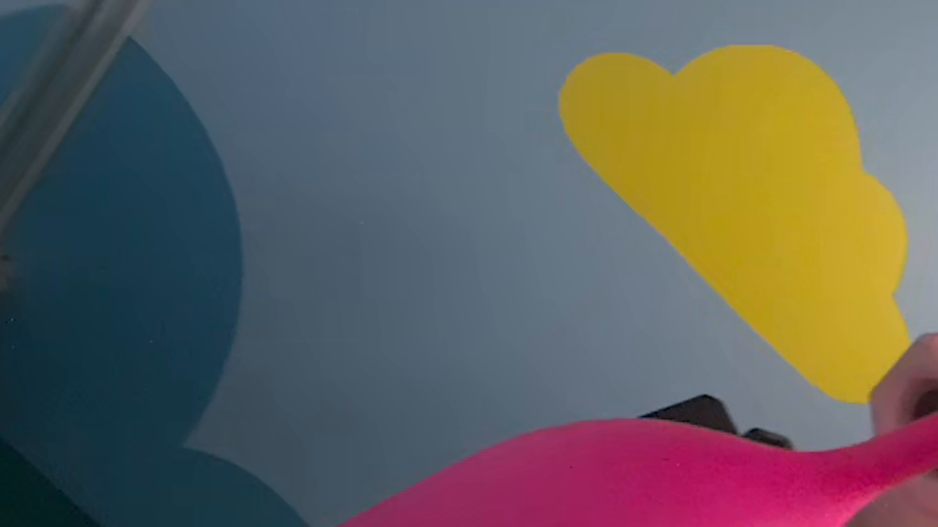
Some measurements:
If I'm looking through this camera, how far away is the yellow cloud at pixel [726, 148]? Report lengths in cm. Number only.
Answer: 69.3
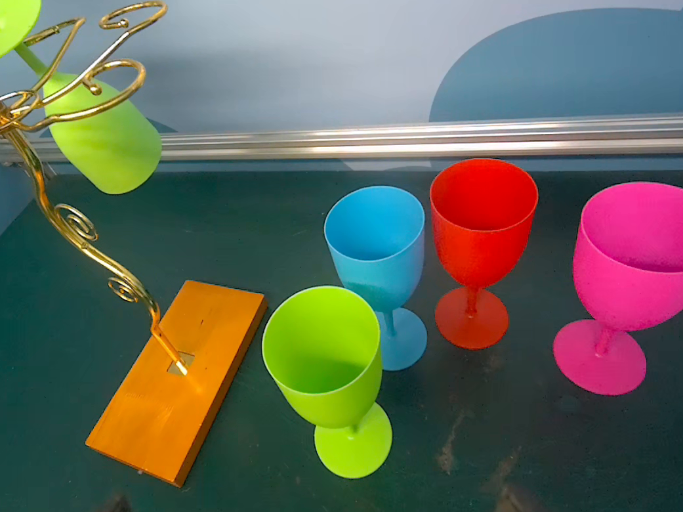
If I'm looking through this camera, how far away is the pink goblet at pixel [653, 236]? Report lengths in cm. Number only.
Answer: 34.4
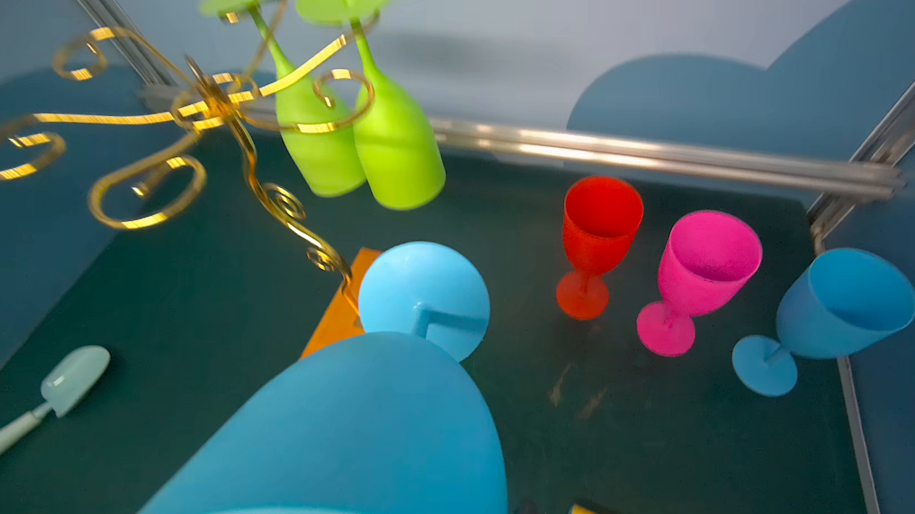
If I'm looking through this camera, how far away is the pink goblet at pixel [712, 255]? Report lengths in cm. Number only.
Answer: 40.9
